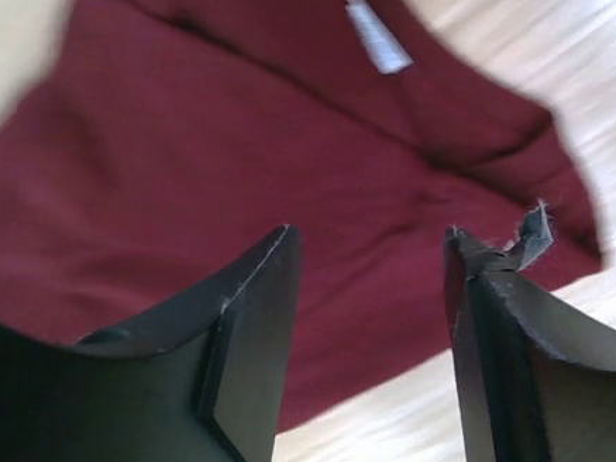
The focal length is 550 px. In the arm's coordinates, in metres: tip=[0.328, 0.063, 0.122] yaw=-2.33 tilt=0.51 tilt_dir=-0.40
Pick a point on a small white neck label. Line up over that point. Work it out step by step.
Small white neck label: pixel (388, 55)
Going straight down, the gripper lands at: (417, 130)
Offset right in the picture ~ -0.015 m
Offset up in the picture ~ 0.032 m
Picture right, in the arm's axes = (cos(yaw), sin(yaw)) = (cos(-2.33), sin(-2.33)) = (-0.688, -0.725)
Picture up, in the arm's axes = (-sin(yaw), cos(yaw)) = (0.725, -0.688)
Move = offset right * picture right + offset up * picture up = -0.015 * (-0.688, -0.725) + 0.032 * (0.725, -0.688) = (0.034, -0.011) m
Goal = tip + move = (0.328, 0.063) + (0.034, -0.011) = (0.362, 0.052) m
Distance to move = sqrt(0.034**2 + (-0.011)**2) = 0.036 m
Lined up before moving (within 0.02 m)? 0.036 >= 0.02, so no
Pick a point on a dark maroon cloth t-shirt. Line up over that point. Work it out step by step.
Dark maroon cloth t-shirt: pixel (213, 107)
Going straight down, the gripper lands at: (417, 130)
Offset right in the picture ~ -0.092 m
Offset up in the picture ~ 0.007 m
Picture right, in the arm's axes = (cos(yaw), sin(yaw)) = (cos(-2.33), sin(-2.33)) = (-0.688, -0.725)
Picture up, in the arm's axes = (-sin(yaw), cos(yaw)) = (0.725, -0.688)
Move = offset right * picture right + offset up * picture up = -0.092 * (-0.688, -0.725) + 0.007 * (0.725, -0.688) = (0.068, 0.062) m
Goal = tip + move = (0.328, 0.063) + (0.068, 0.062) = (0.396, 0.125) m
Distance to move = sqrt(0.068**2 + 0.062**2) = 0.092 m
Lined up before moving (within 0.02 m)? 0.092 >= 0.02, so no
